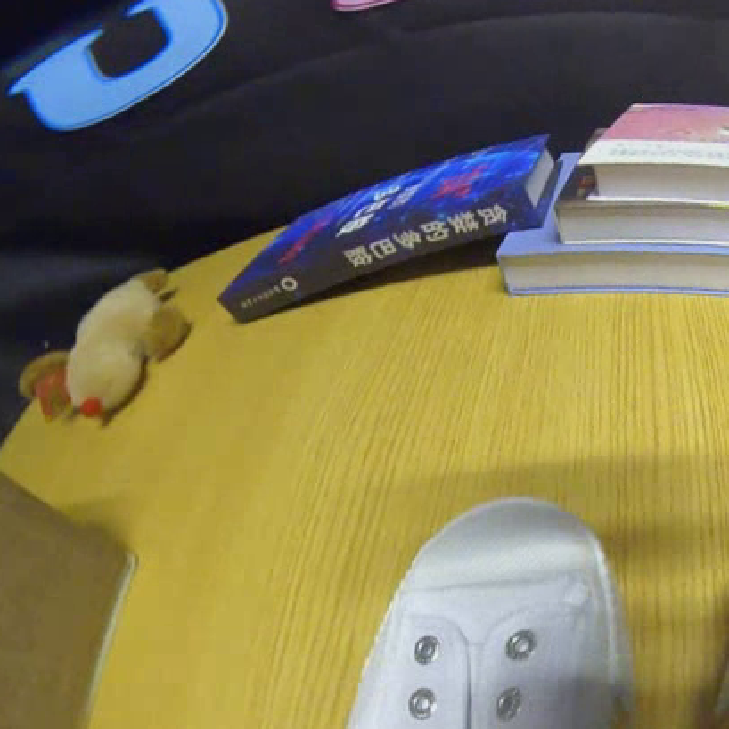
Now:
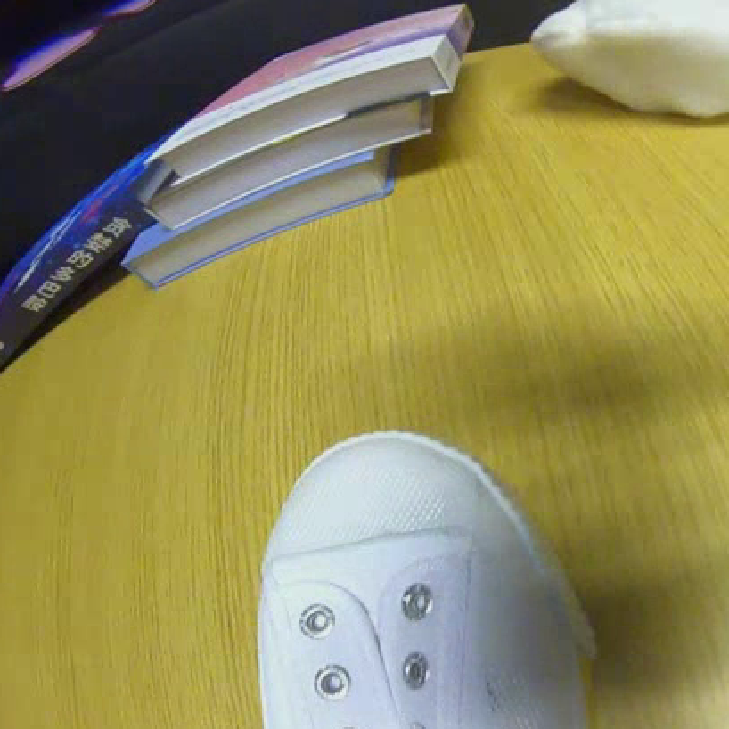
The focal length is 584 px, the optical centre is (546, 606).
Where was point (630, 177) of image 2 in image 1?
out of view
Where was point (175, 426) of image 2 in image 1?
[568, 440]
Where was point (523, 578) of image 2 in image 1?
moved
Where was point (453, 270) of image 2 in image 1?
out of view
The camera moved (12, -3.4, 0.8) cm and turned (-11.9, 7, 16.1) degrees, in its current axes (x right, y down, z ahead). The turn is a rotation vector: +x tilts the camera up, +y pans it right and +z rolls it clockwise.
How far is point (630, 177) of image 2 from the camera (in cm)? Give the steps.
Same point in image 1: out of view, so can't triangulate
Depth ≈ 20.1 cm
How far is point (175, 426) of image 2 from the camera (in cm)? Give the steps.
Same point in image 1: (568, 440)
Lens distortion: too large to triangulate
Depth ≈ 21.8 cm
